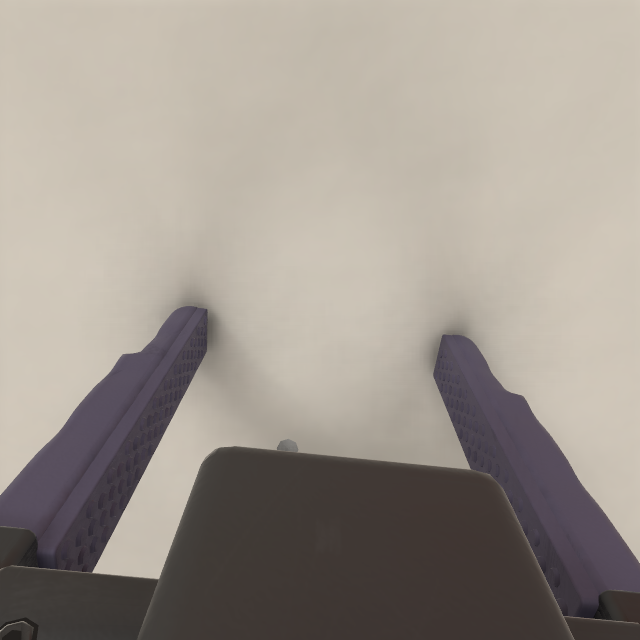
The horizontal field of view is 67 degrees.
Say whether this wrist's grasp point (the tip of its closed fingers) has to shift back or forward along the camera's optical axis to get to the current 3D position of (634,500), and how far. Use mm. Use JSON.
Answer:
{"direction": "forward", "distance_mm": 27}

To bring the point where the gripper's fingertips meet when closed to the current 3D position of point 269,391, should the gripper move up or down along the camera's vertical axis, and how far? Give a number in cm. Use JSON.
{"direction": "down", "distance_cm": 1.9}

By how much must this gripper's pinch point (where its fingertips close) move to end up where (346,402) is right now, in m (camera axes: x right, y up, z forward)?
(0.009, -0.023, 0.011)

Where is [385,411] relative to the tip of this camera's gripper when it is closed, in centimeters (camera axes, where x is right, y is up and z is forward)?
(2.4, -2.7, 1.2)

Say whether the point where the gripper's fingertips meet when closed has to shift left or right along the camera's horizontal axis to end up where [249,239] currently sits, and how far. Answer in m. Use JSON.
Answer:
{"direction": "left", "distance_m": 0.024}

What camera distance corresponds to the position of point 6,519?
76 millimetres

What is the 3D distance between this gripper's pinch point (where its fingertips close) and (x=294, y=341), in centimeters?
1.0

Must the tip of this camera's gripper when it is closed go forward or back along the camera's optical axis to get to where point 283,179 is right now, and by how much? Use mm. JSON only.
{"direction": "back", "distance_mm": 20}

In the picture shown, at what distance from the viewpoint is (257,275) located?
0.161m

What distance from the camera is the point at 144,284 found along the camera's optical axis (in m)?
0.163

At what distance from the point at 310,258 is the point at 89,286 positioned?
3.00 inches

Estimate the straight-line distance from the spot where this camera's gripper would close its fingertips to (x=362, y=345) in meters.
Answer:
0.014

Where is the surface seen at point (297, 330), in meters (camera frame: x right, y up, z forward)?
(-0.008, -0.004, 0.168)

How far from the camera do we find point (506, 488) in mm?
104

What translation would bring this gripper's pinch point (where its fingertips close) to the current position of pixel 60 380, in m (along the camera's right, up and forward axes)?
(-0.097, -0.015, 0.009)

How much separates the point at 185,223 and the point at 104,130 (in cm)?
3.5

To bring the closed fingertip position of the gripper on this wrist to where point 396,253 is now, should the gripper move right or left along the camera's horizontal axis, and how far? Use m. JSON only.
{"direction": "right", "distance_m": 0.024}

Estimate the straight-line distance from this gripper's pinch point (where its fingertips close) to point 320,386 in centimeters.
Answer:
1.9

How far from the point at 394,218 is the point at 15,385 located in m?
0.151

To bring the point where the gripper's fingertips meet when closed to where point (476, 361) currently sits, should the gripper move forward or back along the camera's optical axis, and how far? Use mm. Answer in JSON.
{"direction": "back", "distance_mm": 21}
